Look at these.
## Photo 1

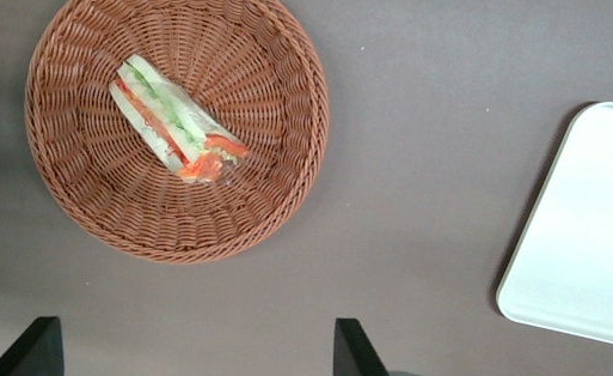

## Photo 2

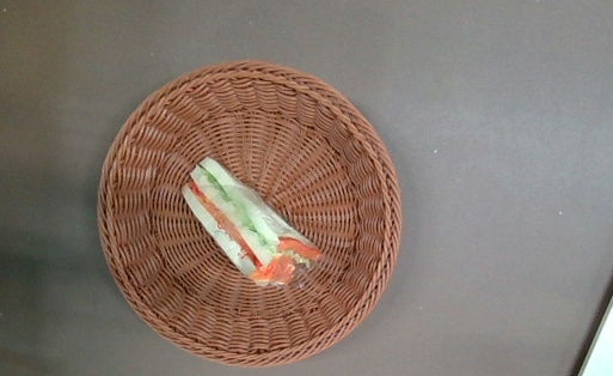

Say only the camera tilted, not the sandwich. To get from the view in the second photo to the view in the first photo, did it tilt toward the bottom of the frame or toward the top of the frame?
Toward the bottom of the frame
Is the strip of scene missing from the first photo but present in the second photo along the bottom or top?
Top
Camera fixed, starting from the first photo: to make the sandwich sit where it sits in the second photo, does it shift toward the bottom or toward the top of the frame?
Toward the bottom
